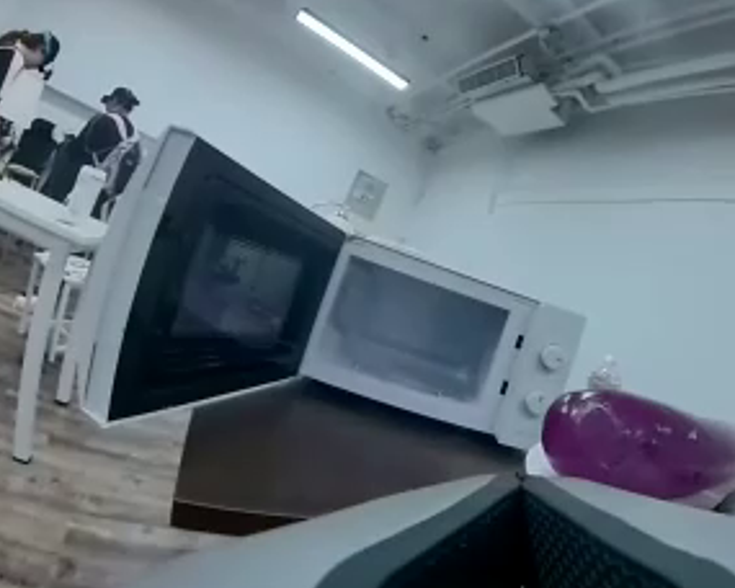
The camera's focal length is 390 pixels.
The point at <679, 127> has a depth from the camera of 77 in.
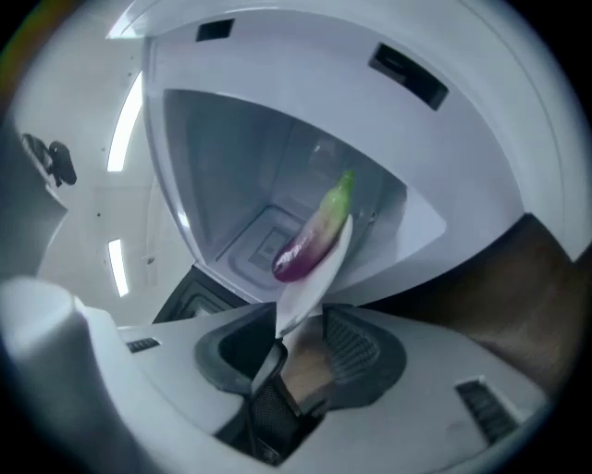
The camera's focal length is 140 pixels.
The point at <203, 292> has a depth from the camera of 9 in.
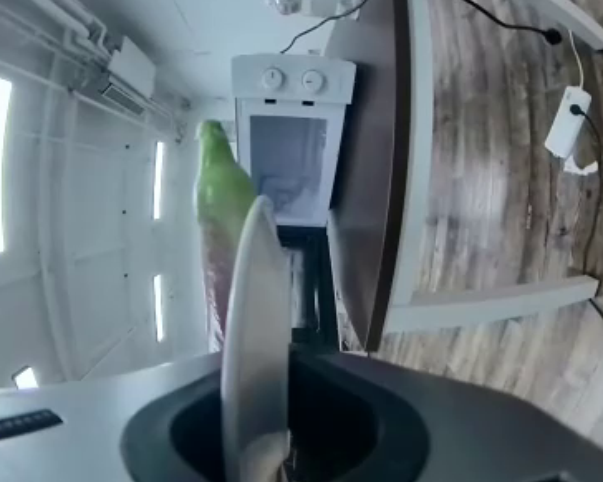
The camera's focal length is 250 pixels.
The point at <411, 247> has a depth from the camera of 14 in.
